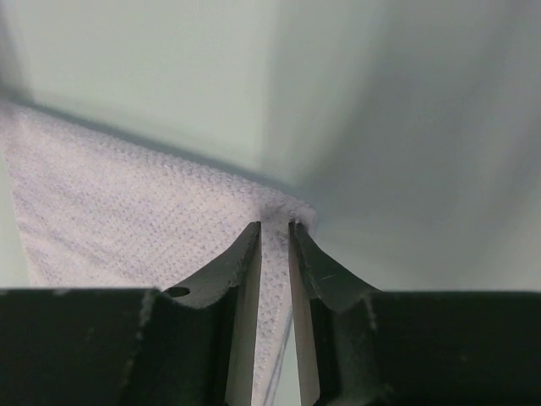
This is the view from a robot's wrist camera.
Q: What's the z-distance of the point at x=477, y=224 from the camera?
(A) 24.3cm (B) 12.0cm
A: B
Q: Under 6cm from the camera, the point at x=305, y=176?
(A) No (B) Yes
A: A
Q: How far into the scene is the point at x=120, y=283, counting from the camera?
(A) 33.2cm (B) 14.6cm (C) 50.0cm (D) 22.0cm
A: D
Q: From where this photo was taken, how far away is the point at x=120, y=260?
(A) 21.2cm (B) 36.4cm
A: A
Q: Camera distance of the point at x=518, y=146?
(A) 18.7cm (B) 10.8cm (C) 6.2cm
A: B
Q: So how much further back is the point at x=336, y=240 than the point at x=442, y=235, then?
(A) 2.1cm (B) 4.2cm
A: A
